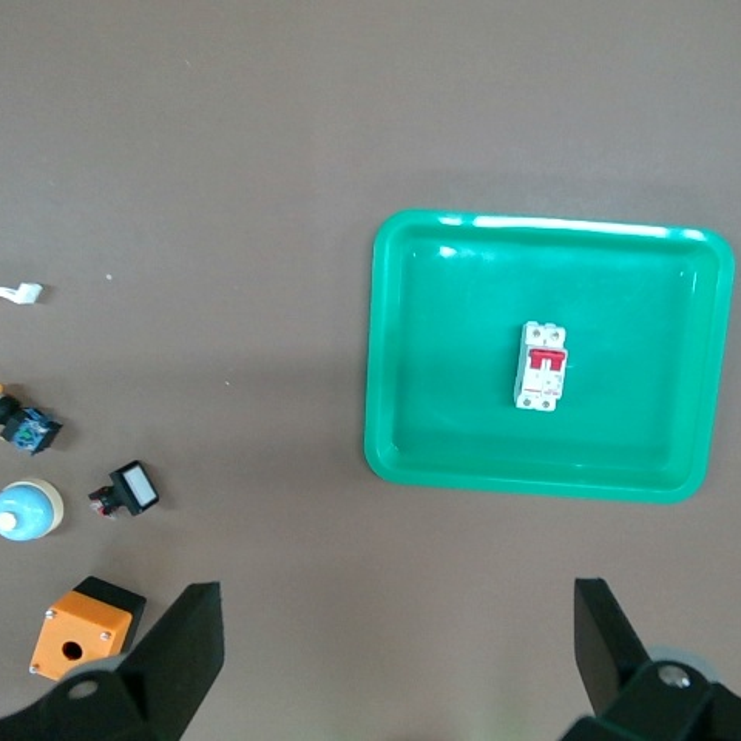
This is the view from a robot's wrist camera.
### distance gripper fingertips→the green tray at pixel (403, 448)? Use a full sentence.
The gap between the jaw tips and the green tray at pixel (403, 448) is about 447 millimetres.

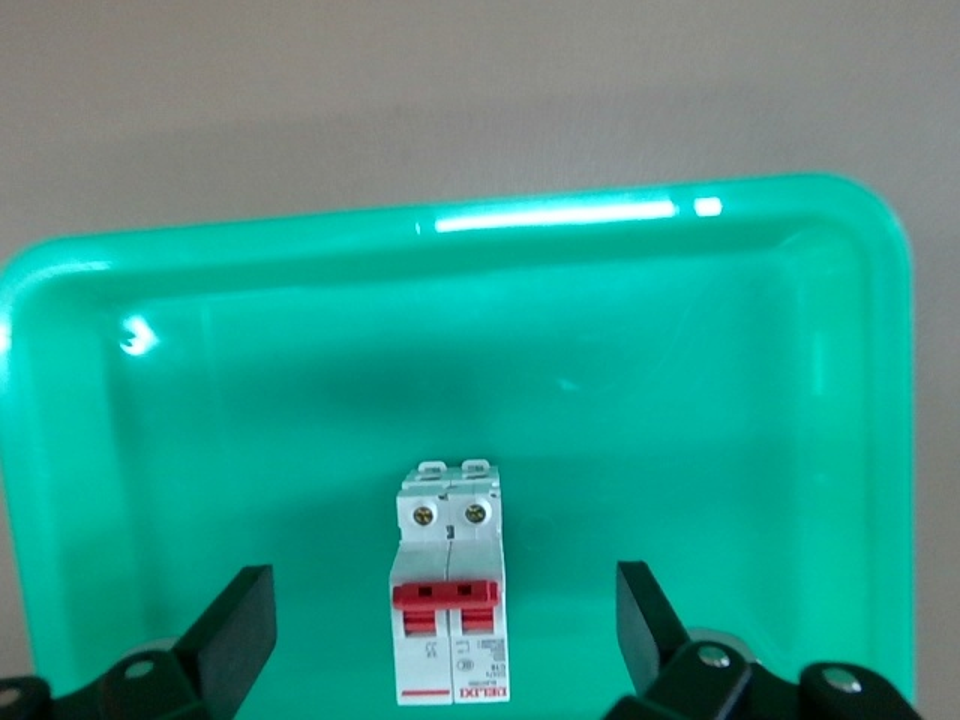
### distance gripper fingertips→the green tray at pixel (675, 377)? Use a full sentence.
The gap between the jaw tips and the green tray at pixel (675, 377) is about 125 millimetres.

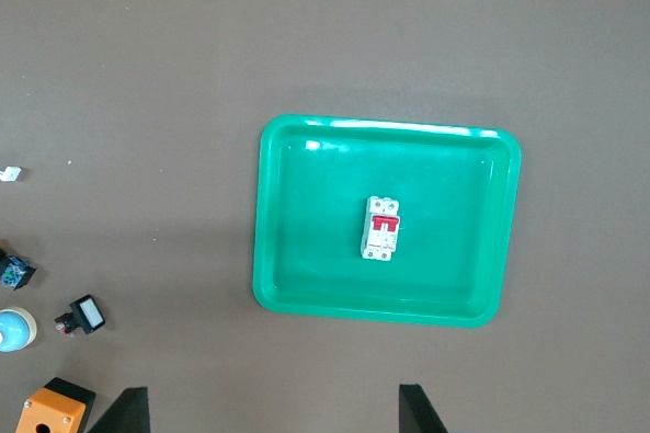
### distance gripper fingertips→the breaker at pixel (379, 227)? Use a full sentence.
The gap between the jaw tips and the breaker at pixel (379, 227) is about 378 millimetres.

